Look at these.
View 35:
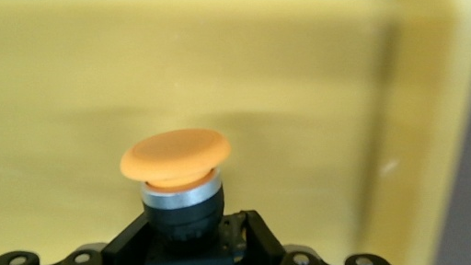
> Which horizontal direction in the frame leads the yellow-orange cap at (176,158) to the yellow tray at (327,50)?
right
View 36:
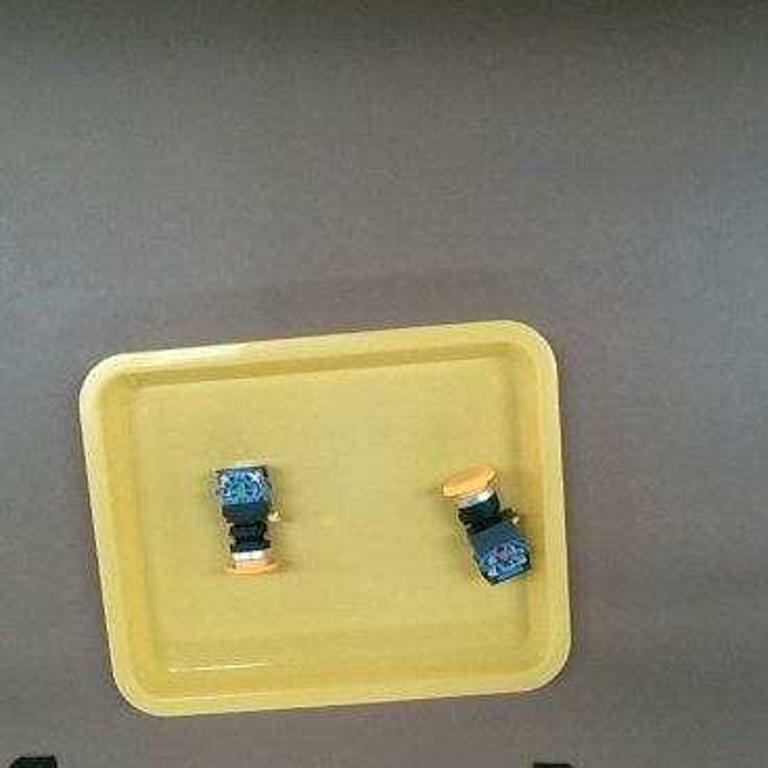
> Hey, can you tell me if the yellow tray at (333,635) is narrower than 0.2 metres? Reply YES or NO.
NO
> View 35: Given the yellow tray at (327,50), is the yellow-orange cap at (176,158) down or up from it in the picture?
down
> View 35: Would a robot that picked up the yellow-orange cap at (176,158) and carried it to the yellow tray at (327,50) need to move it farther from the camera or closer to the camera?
farther
